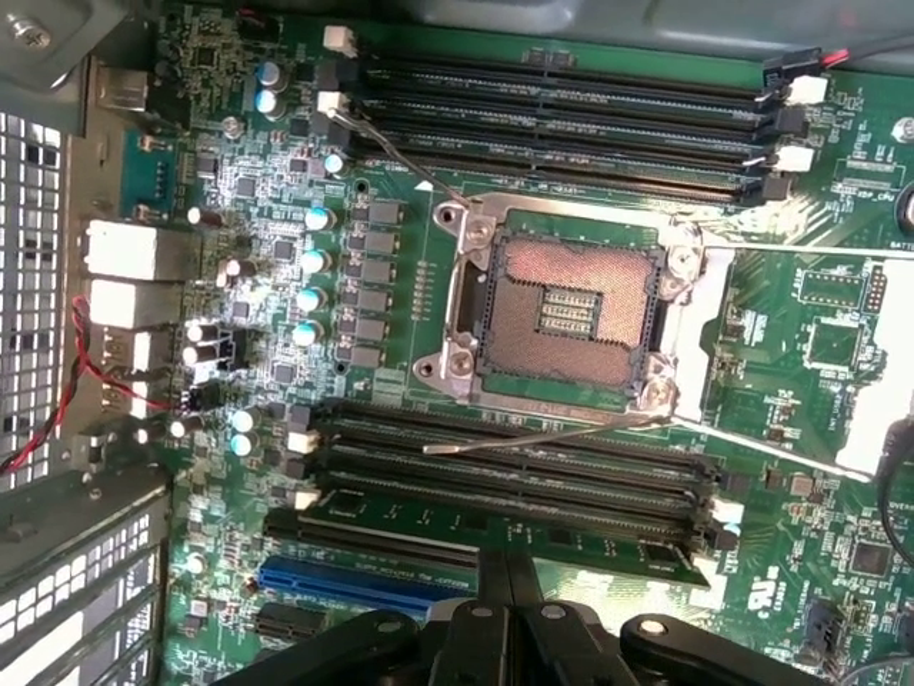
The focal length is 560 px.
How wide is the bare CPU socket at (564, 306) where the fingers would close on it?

~5.8cm

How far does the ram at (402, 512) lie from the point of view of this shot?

~19.8cm

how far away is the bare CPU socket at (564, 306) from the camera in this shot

~20.1cm

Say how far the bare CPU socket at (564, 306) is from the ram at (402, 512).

~9.3cm

